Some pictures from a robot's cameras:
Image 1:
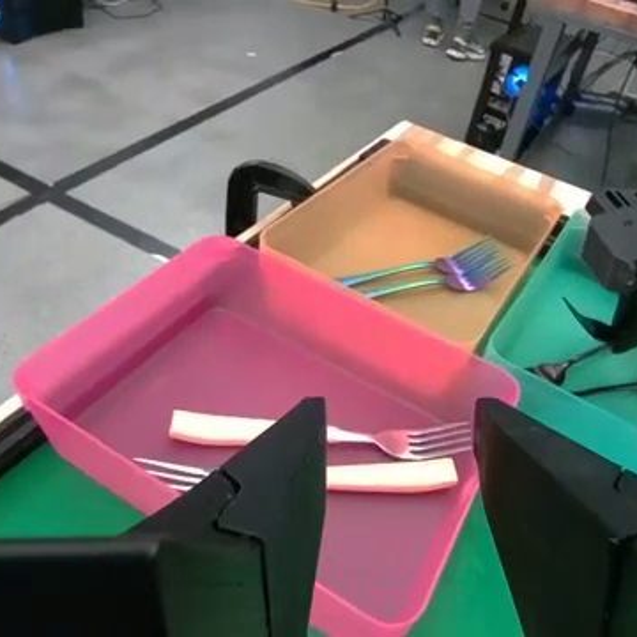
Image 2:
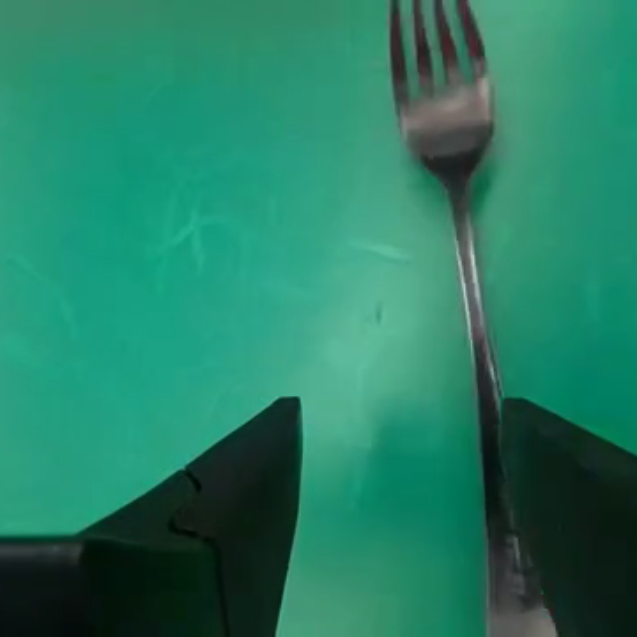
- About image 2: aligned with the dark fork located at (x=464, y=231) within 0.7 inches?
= No
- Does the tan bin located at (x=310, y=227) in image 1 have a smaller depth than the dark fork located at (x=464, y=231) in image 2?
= No
